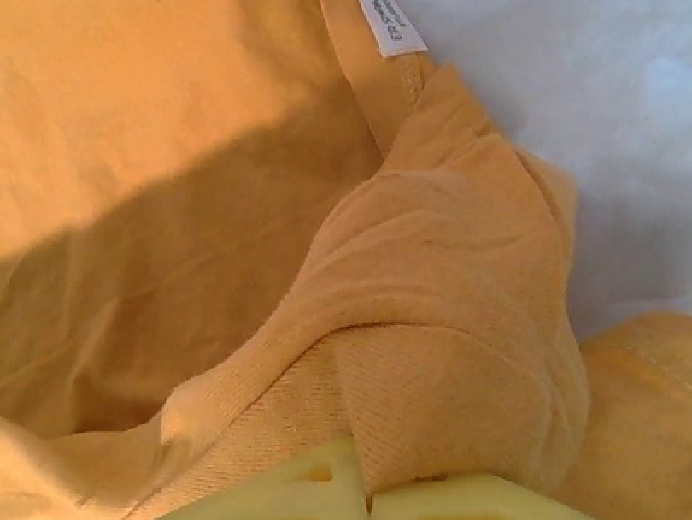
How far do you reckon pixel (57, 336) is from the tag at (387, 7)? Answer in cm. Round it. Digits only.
19
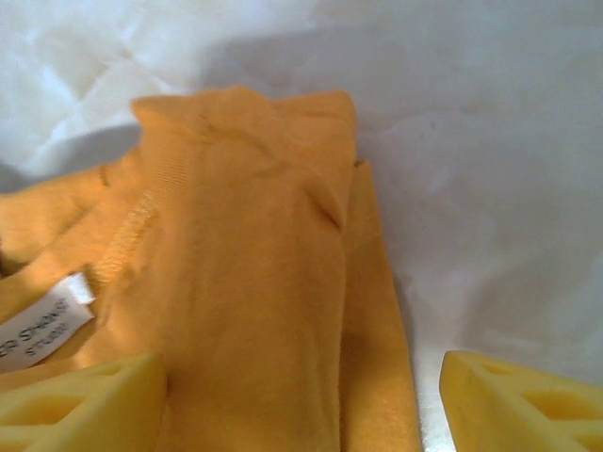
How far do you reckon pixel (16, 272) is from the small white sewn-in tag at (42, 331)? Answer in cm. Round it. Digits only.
3
